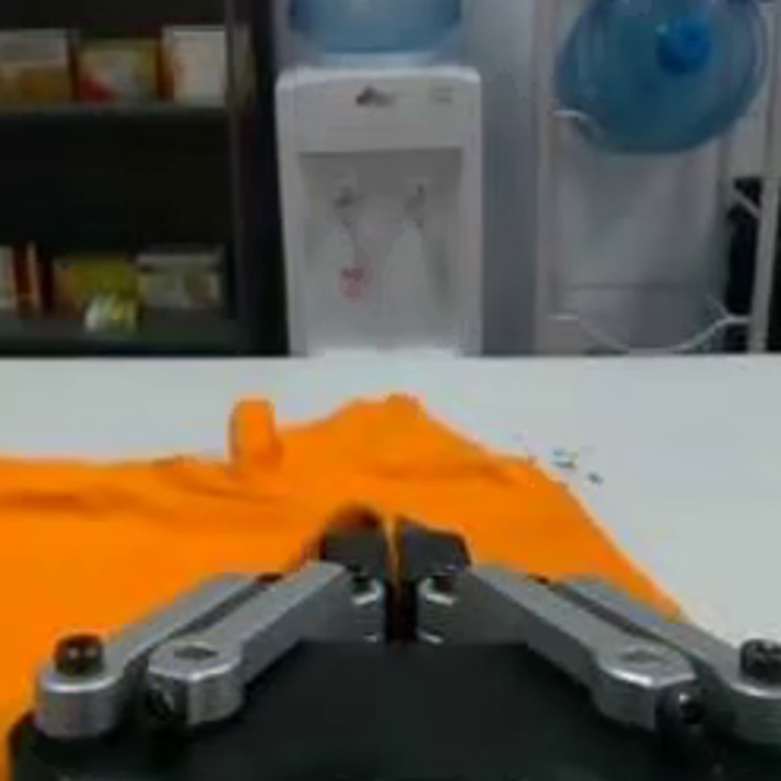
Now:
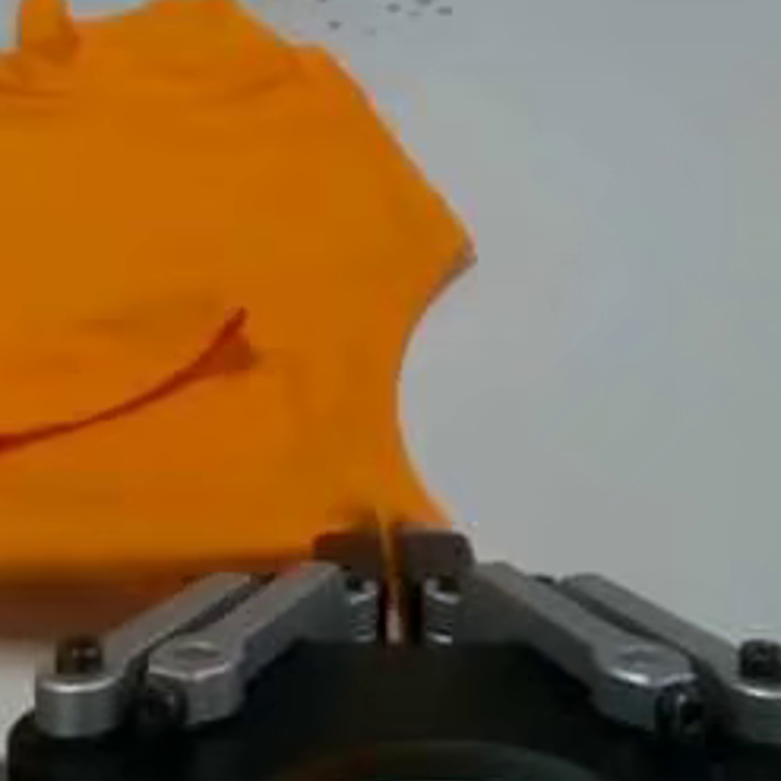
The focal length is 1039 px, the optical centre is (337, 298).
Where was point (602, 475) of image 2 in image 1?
out of view
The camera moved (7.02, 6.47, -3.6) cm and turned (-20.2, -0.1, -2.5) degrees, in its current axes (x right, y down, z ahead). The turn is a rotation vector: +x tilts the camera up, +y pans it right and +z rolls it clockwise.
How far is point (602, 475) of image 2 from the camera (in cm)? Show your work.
Same point in image 1: out of view, so can't triangulate
Estimated depth ~ 30.4 cm
